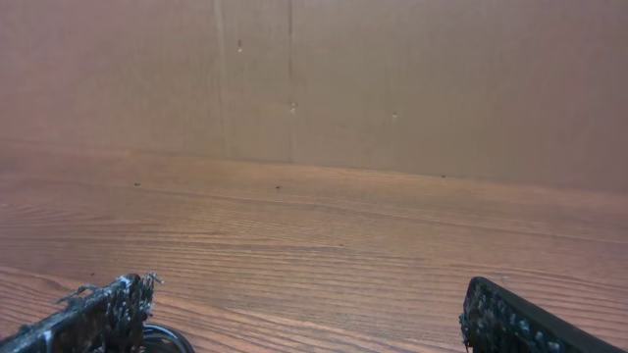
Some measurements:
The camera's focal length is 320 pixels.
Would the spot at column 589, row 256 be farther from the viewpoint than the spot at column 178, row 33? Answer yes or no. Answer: no
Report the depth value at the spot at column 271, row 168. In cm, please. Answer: 63.3
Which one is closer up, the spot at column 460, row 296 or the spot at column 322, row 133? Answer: spot at column 460, row 296
